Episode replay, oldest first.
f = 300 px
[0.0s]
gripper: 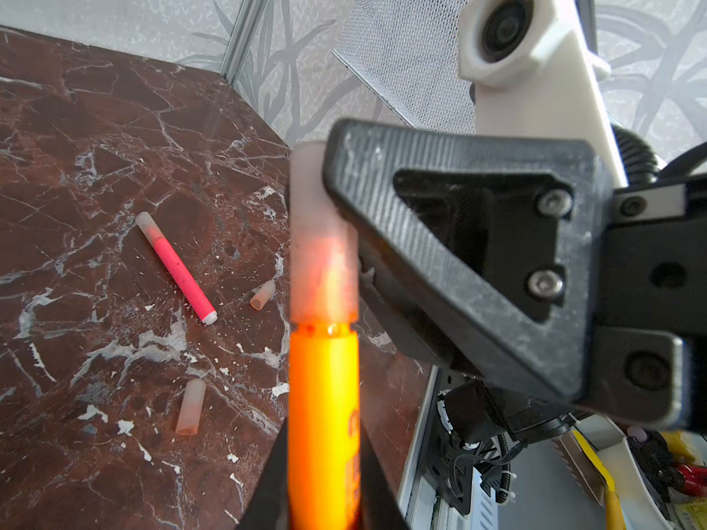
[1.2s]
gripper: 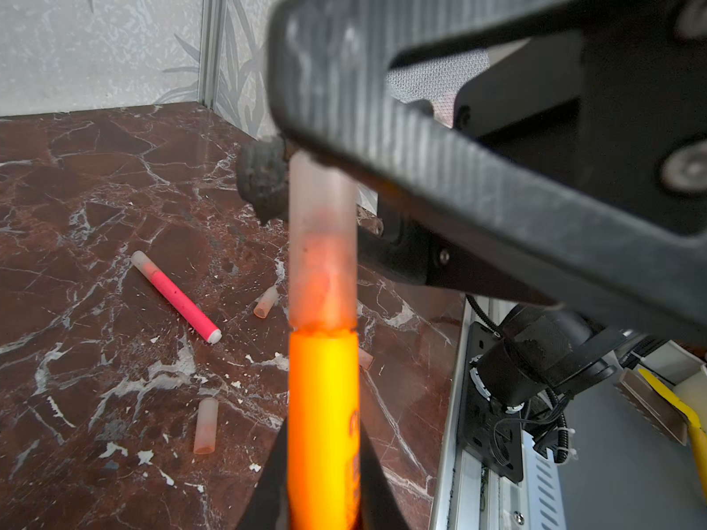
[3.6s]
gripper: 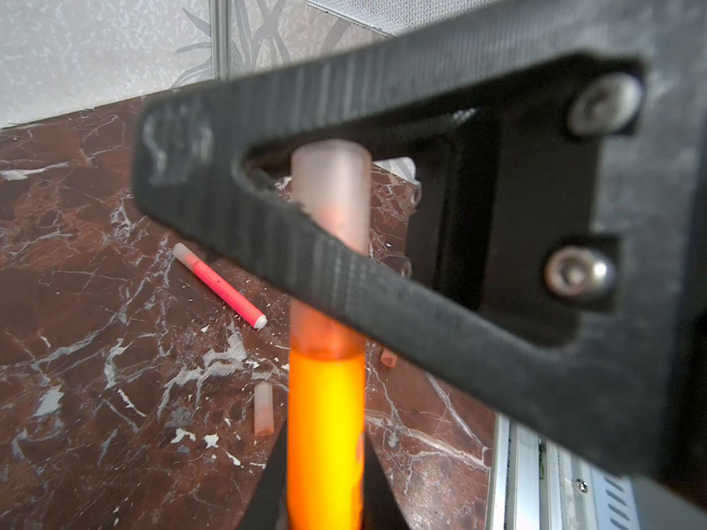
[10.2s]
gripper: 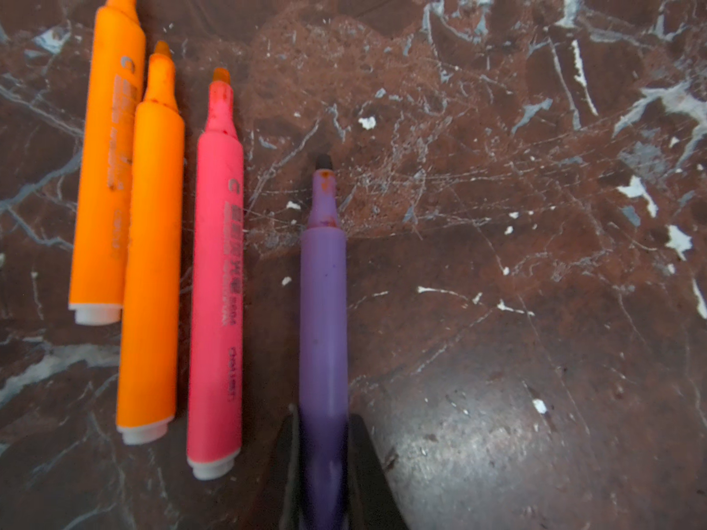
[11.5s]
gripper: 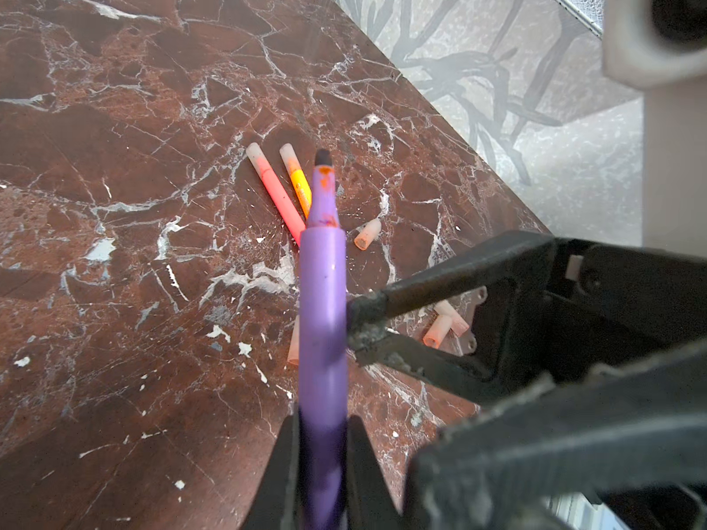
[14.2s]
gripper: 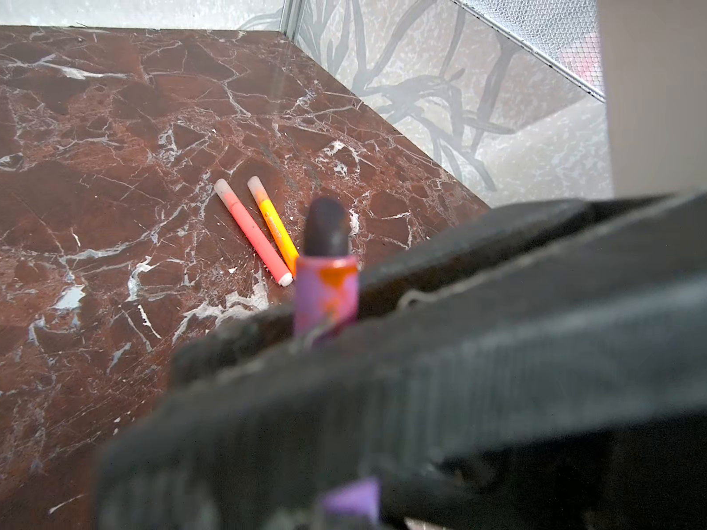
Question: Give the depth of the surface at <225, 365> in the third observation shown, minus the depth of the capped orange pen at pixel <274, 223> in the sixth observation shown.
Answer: -4.7 cm

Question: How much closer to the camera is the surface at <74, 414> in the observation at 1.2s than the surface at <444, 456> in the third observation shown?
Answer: 7.3 cm

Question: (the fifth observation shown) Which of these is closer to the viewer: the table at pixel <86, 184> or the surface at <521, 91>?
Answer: The table at pixel <86, 184>

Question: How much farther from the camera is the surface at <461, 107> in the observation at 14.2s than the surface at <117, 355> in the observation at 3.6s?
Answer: 34.9 cm

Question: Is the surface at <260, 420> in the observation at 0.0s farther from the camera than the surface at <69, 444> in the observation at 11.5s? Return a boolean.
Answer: True

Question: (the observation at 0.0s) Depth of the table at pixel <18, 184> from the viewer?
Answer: 24.1 cm

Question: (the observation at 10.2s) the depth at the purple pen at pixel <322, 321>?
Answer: 8.7 cm

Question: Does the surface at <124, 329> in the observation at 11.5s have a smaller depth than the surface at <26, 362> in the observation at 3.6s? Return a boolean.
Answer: True

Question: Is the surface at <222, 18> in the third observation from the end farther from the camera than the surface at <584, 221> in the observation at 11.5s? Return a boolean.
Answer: False

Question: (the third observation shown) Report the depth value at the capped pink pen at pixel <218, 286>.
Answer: 30.1 cm

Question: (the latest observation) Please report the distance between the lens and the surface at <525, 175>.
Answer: 58.4 cm

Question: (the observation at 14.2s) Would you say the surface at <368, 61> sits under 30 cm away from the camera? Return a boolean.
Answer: False

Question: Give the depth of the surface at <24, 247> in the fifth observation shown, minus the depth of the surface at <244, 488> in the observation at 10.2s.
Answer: 8.6 cm

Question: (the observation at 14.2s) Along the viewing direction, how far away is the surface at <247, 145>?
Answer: 38.2 cm

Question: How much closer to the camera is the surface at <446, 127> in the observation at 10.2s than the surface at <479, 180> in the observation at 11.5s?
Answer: 39.0 cm

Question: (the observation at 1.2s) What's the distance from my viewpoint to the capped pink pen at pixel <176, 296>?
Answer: 29.1 cm

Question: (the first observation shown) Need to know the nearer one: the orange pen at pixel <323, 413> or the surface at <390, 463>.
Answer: The orange pen at pixel <323, 413>

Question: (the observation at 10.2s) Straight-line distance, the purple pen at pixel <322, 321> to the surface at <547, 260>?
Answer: 8.9 cm

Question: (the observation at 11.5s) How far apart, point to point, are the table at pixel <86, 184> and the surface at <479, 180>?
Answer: 51.3 cm

